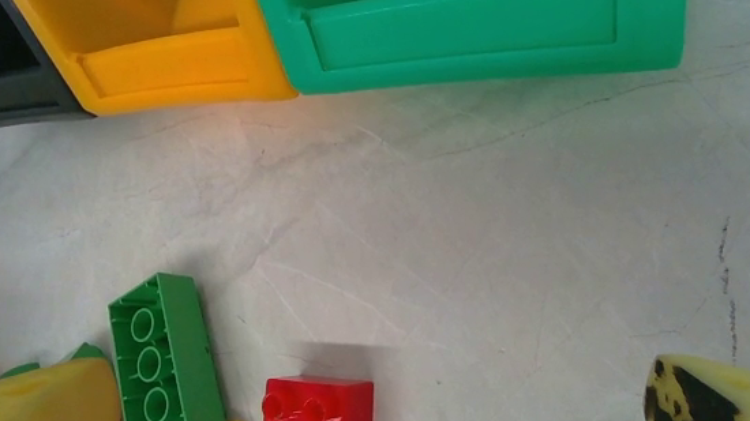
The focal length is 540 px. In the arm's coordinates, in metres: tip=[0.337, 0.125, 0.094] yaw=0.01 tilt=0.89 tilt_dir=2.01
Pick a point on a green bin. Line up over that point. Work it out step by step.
Green bin: at (460, 34)
Going straight down, the gripper lands at: (503, 375)
Offset right in the image ~ 0.006 m (as if seen from straight overhead; perspective puts the point's pixel left of the landing spot)
Offset up in the image ~ 0.093 m
Image right, in the arm's axes = (cos(yaw), sin(yaw)) = (cos(0.01), sin(0.01)) = (1.000, 0.010)
Image up, in the arm's axes = (-sin(yaw), cos(yaw)) = (-0.010, 1.000)
Move = offset right * image right + offset up * image up = 0.006 * (1.000, 0.010) + 0.093 * (-0.010, 1.000) = (0.005, 0.093) m
Goal = tip + move = (0.337, 0.125) + (0.005, 0.093) = (0.342, 0.218) m
Distance to move = sqrt(0.005**2 + 0.093**2) = 0.093 m
Lined up before moving (within 0.02 m)? 0.093 >= 0.02, so no
